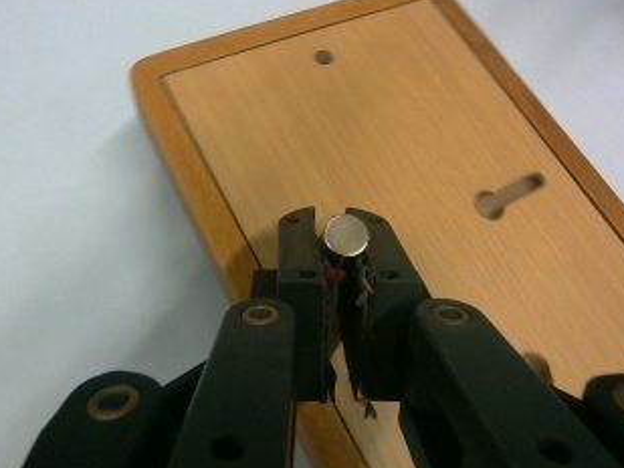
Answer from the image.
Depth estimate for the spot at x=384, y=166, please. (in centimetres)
approx. 13.7cm
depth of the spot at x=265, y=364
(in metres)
approx. 0.061m
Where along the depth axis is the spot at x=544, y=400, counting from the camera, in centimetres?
approx. 5.5cm
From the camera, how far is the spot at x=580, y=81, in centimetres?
approx. 17.8cm
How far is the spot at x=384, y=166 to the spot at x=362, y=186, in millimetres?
approx. 18mm
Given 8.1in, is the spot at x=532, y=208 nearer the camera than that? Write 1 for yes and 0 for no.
1
